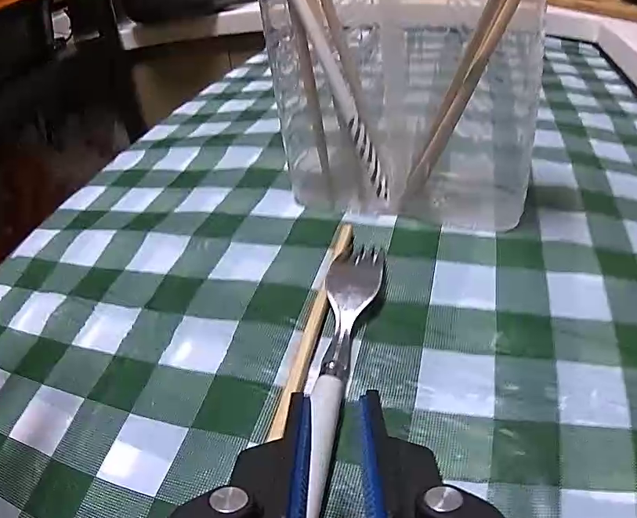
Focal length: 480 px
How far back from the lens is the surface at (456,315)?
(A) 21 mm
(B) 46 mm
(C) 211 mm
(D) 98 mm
(C)
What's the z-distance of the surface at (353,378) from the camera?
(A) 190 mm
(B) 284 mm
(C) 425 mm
(A)
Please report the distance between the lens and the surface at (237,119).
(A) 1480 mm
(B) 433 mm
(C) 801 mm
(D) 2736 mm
(B)
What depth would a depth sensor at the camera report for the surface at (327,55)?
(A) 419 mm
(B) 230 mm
(B)
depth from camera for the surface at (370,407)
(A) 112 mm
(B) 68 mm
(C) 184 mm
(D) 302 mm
(A)
